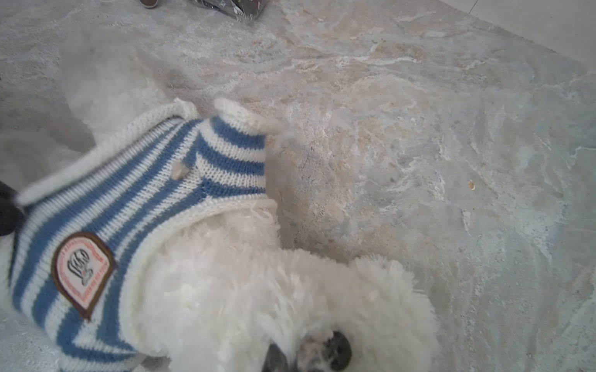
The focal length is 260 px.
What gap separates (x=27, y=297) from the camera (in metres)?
0.13

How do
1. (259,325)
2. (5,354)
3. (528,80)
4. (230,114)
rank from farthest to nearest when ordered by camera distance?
(528,80) → (5,354) → (230,114) → (259,325)

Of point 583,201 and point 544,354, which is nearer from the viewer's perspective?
point 544,354

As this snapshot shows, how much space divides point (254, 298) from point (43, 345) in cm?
19.3

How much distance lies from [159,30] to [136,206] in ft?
0.97

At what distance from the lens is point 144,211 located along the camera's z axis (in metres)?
0.13

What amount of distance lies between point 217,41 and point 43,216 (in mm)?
280

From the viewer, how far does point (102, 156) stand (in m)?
0.14

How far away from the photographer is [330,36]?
37.2cm

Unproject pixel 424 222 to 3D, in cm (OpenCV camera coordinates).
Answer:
(12.3, 3.5, 26.0)

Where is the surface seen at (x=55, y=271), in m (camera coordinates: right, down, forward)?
(-0.125, 0.041, 0.127)

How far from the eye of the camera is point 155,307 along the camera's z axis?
0.12 meters

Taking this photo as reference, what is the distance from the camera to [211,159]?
14.3 cm

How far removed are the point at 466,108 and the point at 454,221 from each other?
15.4 centimetres

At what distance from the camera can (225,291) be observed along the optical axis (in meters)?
0.11

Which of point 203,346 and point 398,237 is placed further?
point 398,237

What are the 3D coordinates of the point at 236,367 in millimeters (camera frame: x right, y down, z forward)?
(-23, 62, 92)

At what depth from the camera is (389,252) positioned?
0.791 feet

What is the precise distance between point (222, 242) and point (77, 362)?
94 mm

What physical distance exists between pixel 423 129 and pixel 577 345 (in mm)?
226

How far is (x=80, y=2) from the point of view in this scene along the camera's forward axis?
1.123 ft

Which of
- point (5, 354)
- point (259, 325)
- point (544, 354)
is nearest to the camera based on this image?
point (259, 325)

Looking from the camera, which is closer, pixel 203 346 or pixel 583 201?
pixel 203 346
